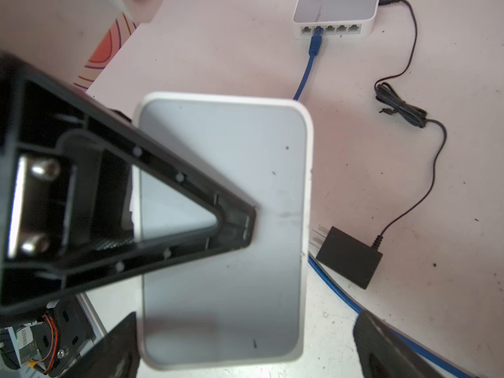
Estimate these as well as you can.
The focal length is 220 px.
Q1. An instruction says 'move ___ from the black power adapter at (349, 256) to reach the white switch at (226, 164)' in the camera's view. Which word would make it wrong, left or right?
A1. Right.

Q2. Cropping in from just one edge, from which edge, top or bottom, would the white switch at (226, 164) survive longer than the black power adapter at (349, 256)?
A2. Bottom.

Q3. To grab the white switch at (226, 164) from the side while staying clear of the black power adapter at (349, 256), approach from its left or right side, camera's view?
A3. Left.

